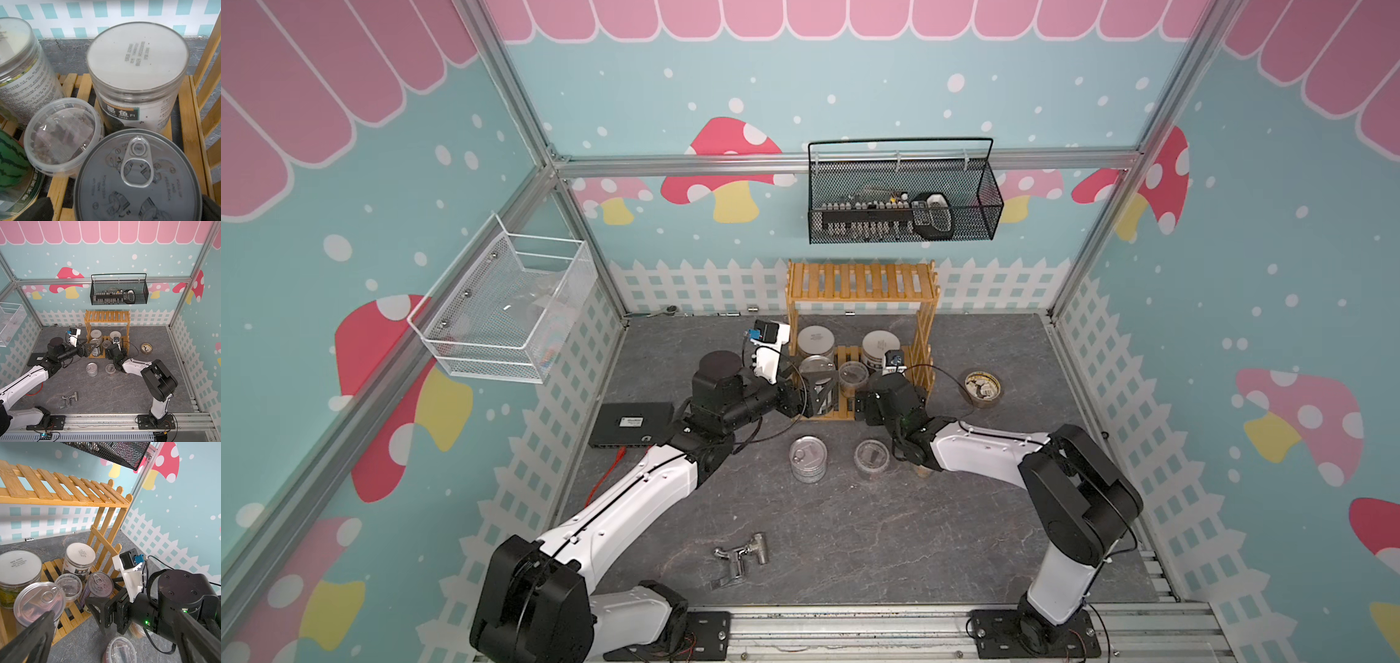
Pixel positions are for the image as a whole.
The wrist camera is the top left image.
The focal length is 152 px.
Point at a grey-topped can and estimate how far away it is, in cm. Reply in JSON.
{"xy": [137, 191], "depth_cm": 9.4}
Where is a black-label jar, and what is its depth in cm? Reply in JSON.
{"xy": [137, 52], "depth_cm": 12.9}
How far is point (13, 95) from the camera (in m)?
0.160
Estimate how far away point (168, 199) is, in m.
0.090
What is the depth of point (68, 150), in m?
0.131
